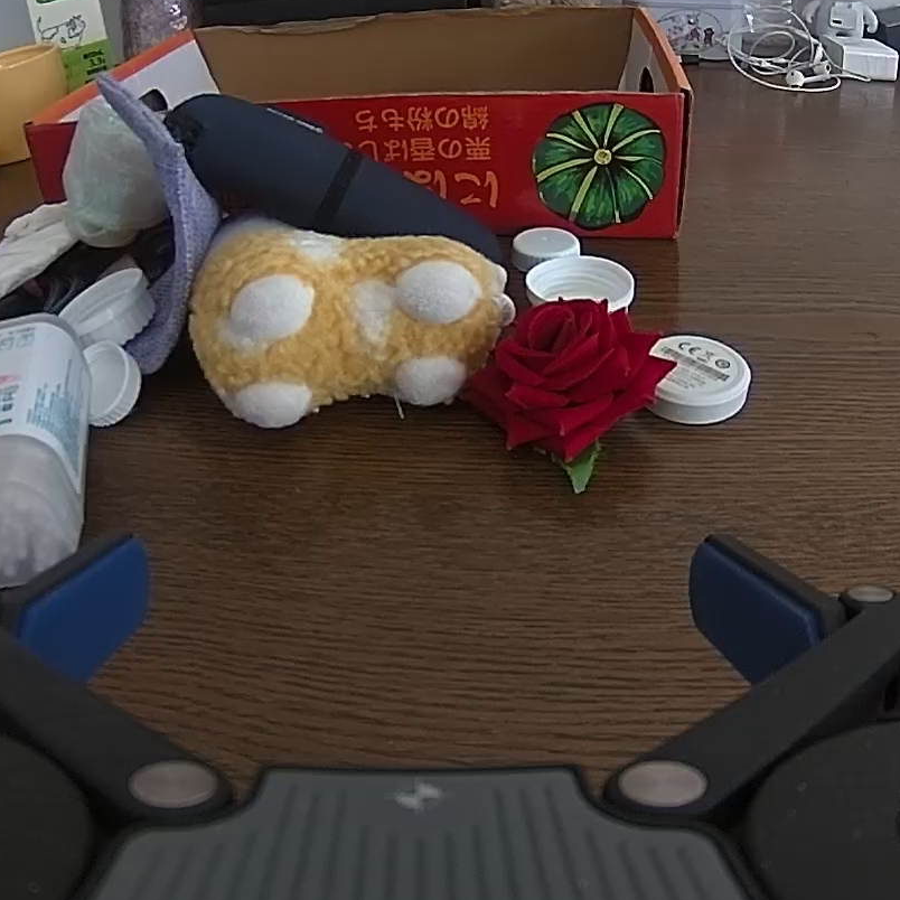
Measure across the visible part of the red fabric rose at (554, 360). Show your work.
True size ≈ 4.2 cm
Endpoints: (517, 321), (614, 422)
Apparent size = sqrt((614 - 517)^2 + (422 - 321)^2) = 140 px
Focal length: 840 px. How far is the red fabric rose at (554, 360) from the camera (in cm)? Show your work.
Distance = focal length * true size / apparent size = 840 * 4.2 / 140 = 25.2 cm
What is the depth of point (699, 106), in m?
0.552
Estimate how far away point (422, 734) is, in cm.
17.5
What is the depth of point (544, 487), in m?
0.242
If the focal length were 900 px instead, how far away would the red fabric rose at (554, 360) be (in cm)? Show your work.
Distance = focal length * true size / apparent size = 900 * 4.2 / 140 = 27.0 cm
